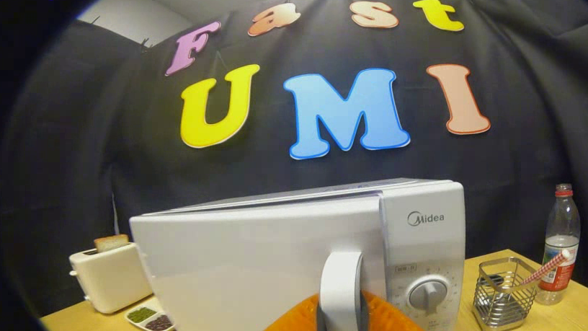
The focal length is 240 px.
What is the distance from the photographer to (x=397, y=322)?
8.0 centimetres

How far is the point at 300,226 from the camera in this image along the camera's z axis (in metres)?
0.144

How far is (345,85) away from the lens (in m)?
0.666

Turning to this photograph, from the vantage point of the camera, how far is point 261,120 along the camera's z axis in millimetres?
711

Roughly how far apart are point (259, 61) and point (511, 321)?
0.998 metres

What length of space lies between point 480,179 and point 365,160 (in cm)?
34.3

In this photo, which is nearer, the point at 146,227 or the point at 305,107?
the point at 146,227

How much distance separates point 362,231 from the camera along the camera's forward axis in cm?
13.1

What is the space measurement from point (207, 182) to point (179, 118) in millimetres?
329

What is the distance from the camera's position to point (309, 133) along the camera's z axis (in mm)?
662

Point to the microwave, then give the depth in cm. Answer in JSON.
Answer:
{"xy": [279, 256], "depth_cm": 14.7}

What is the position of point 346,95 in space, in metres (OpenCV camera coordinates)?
(0.142, -0.240, 0.658)

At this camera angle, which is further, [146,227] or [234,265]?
[146,227]

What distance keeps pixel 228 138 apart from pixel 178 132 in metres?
0.241

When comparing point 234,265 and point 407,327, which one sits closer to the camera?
point 407,327

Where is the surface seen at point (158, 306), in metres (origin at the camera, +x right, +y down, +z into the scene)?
(-0.324, 0.320, 0.362)

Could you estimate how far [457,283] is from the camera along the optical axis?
145mm

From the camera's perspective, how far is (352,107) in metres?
0.645

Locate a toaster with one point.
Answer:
[108,275]
